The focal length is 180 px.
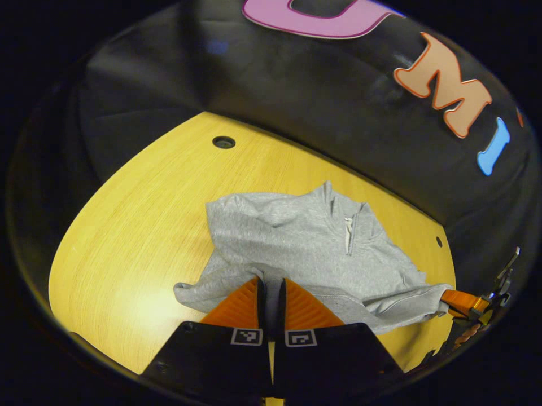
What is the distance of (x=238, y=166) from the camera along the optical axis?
0.355 meters

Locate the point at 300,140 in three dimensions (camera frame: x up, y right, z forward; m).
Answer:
(0.178, 0.072, 0.422)

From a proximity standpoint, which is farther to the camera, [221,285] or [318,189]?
[318,189]

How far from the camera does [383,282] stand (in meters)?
0.266

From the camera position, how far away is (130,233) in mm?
197

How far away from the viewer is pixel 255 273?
15.0 cm

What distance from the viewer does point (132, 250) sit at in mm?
185

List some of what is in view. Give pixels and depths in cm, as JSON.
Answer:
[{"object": "yellow table", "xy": [140, 225], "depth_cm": 21.1}, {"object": "grey zip-neck sweatshirt", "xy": [298, 242], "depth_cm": 27.0}, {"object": "black booth wall", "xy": [309, 95], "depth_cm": 29.4}]

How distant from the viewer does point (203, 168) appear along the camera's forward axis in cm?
31.9

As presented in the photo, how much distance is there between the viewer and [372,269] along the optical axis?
27.9 centimetres

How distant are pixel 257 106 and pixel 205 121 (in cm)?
16.3

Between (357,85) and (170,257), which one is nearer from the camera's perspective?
(170,257)

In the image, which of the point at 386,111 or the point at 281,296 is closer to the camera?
the point at 281,296

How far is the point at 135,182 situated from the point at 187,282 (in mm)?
211

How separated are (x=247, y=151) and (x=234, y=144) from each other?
0.121ft

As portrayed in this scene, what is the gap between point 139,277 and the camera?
16.7cm

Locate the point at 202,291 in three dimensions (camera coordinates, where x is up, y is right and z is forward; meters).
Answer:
(-0.099, -0.068, 0.150)

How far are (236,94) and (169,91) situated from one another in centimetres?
15.9
